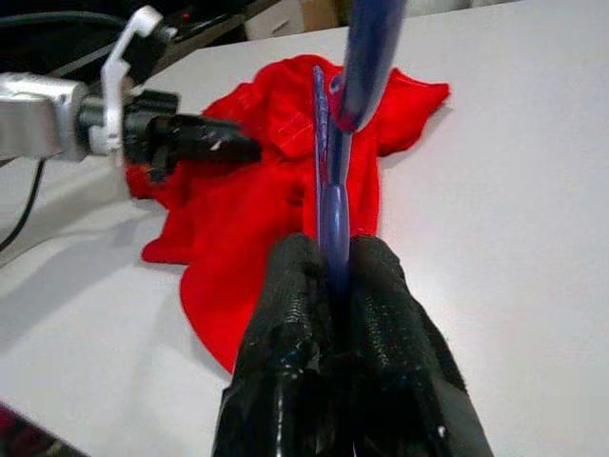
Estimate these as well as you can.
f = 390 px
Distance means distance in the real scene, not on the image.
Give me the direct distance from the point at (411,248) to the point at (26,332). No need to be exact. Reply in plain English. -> The estimated distance from the point at (26,332) to the point at (411,248) is 27 centimetres.
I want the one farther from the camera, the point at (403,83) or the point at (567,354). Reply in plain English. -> Ranking the point at (403,83) and the point at (567,354) by depth, the farther comes out as the point at (403,83).
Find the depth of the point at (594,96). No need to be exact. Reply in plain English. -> The distance between the lens and the point at (594,96) is 33 centimetres.
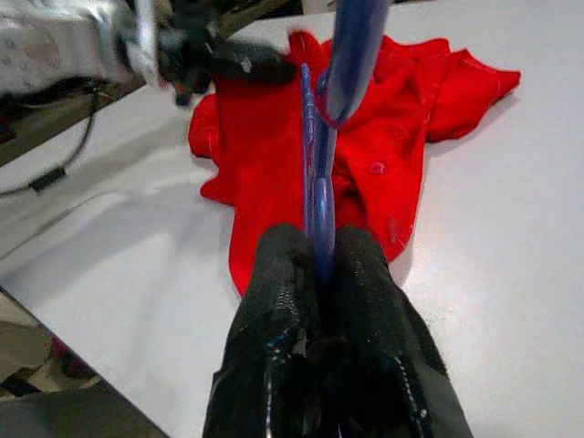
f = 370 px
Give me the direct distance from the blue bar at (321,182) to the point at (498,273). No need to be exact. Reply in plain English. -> The estimated distance from the point at (498,273) to the blue bar at (321,182) is 17 centimetres.
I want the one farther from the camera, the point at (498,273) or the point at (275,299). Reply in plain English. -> Ranking the point at (498,273) and the point at (275,299) by depth, the farther comes out as the point at (498,273).
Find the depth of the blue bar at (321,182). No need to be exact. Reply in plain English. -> The distance between the lens and the blue bar at (321,182) is 8 centimetres.
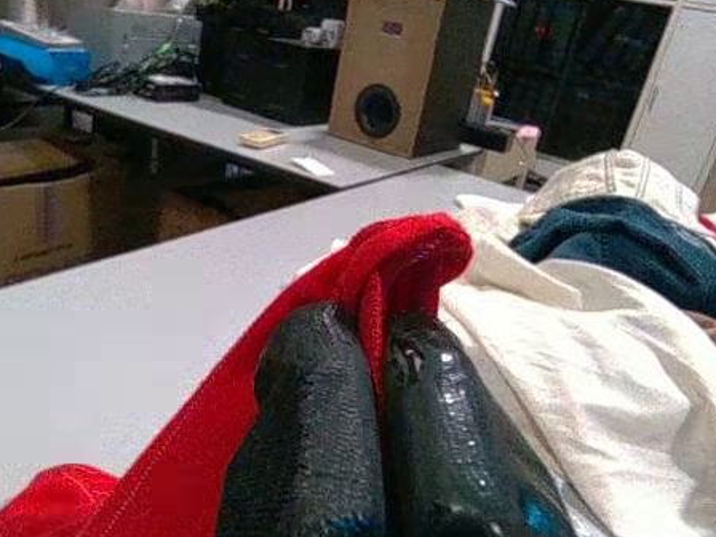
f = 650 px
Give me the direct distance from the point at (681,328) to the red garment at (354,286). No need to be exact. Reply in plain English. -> The estimated distance from the red garment at (354,286) to the point at (681,328) is 52 centimetres.
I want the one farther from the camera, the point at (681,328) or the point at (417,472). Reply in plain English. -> Ranking the point at (681,328) and the point at (417,472) by depth, the farther comes out as the point at (681,328).
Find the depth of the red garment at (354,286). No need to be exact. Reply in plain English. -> The distance between the lens and the red garment at (354,286) is 9 centimetres.
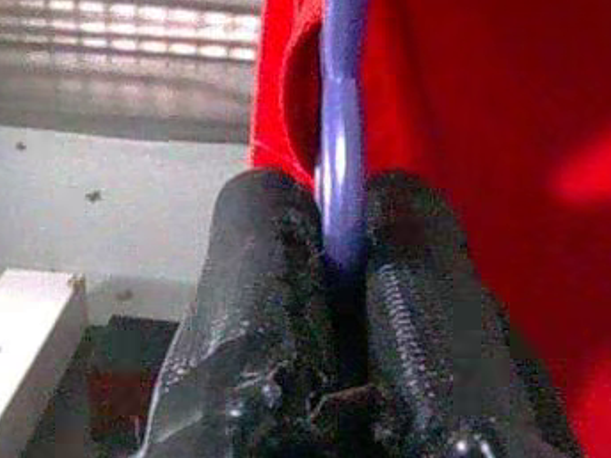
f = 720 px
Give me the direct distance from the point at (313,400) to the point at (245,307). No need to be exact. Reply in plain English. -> The estimated distance from the point at (245,307) to the point at (313,400) is 1 centimetre.
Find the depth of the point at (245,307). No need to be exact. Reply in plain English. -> The distance between the lens and the point at (245,307) is 7 centimetres.
